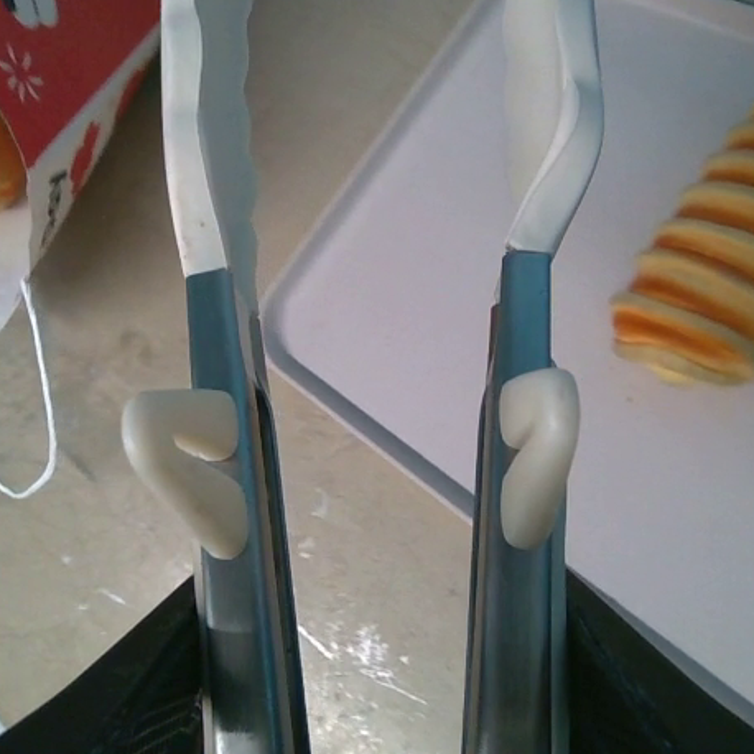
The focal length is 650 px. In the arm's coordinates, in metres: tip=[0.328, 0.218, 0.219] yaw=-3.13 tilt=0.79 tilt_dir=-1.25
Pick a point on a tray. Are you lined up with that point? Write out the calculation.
Tray: at (730, 516)
Spot straight below the gripper: (520, 563)
Error right in the picture ≈ 0.086 m
Error up in the picture ≈ 0.019 m
Picture right, in the arm's axes = (cos(yaw), sin(yaw)) = (cos(-3.13), sin(-3.13)) = (-1.000, -0.012)
Picture up, in the arm's axes = (-sin(yaw), cos(yaw)) = (0.012, -1.000)
Move = error right × picture right + error up × picture up = 0.086 × (-1.000, -0.012) + 0.019 × (0.012, -1.000) = (-0.086, -0.020) m
Goal = tip + move = (0.328, 0.218) + (-0.086, -0.020) = (0.242, 0.198) m
Length of the move = √((-0.086)² + (-0.020)²) = 0.088 m
Lined up (within 0.02 m)? 0.088 ≥ 0.02, so no
